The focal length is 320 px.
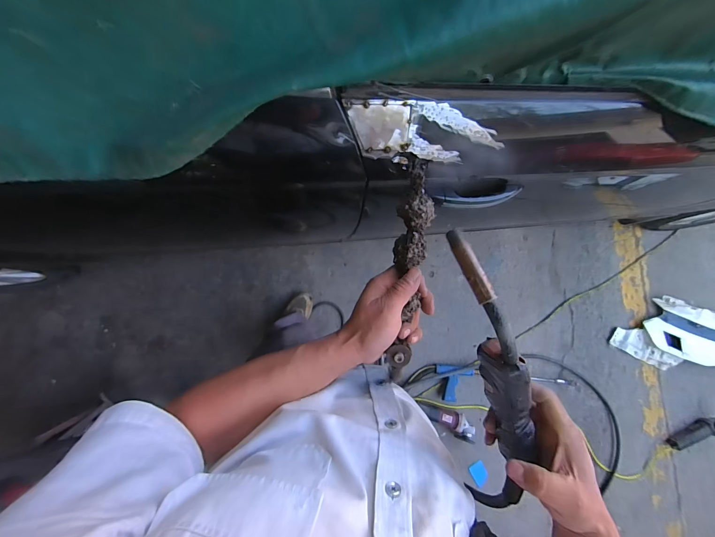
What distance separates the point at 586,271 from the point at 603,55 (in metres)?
1.338

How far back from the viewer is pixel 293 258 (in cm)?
135.0

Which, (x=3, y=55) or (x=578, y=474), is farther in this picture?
(x=3, y=55)

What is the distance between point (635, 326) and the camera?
145.8 centimetres

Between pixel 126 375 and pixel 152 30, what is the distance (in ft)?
4.212

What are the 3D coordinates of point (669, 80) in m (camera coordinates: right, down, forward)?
(0.450, -0.270, 0.462)

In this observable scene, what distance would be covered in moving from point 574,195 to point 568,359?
75.2 cm

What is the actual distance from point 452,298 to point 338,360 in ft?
3.752

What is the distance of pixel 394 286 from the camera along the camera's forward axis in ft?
1.148

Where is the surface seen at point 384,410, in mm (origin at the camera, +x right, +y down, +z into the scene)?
(31, 163, 370)

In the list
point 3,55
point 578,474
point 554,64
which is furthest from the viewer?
point 554,64

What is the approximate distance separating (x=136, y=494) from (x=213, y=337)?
1160 millimetres

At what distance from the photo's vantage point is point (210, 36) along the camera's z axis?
1.141ft

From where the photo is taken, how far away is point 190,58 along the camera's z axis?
0.358 meters

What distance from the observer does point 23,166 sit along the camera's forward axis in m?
0.418

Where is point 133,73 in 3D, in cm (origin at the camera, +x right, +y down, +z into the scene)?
(-25.3, -22.0, 36.3)

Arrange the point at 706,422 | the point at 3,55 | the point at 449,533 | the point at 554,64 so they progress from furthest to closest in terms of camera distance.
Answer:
the point at 706,422, the point at 554,64, the point at 3,55, the point at 449,533

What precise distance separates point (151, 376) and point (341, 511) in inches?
51.39

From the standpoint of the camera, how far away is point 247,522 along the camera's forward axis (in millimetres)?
195

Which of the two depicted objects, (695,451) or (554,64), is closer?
(554,64)

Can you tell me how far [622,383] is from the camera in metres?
1.432

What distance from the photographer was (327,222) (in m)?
1.277

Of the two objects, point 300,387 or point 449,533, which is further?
point 300,387
